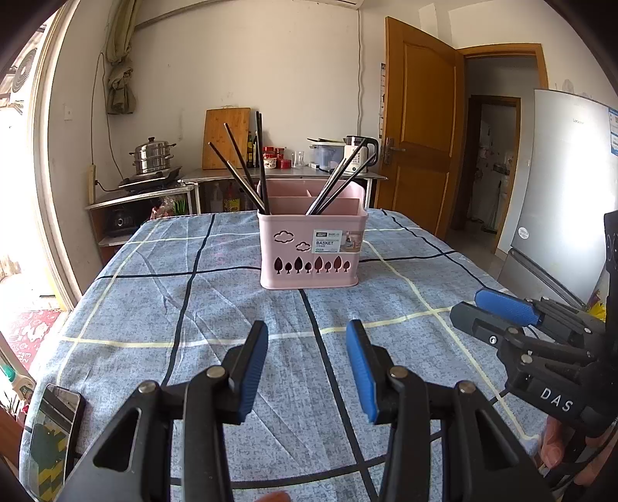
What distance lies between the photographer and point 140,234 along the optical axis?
49.2 centimetres

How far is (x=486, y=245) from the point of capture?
2.496 m

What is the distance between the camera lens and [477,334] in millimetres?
117

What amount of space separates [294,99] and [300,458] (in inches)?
71.71

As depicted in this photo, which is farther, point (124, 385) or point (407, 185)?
point (407, 185)

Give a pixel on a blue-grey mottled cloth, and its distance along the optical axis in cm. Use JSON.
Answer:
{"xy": [216, 309], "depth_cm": 28.5}

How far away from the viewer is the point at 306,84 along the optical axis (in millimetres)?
1342

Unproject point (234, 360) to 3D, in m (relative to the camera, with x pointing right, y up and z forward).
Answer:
(-0.027, -0.036, 0.083)

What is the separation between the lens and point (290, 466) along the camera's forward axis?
13.2cm

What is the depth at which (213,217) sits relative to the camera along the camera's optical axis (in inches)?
23.11

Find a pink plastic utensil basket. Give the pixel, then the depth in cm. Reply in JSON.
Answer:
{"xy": [311, 251], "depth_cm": 32.3}

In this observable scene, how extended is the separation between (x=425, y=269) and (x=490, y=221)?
4.012m

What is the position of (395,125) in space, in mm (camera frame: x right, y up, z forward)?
(592, 920, 1287)

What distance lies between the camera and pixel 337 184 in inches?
14.28

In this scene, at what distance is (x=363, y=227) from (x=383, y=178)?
117.7 centimetres

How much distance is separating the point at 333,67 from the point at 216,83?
2.798ft

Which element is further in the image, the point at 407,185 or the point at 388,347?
the point at 407,185

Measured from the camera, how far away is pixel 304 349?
0.243 m

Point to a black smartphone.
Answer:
(53, 436)

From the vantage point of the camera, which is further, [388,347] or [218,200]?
[218,200]
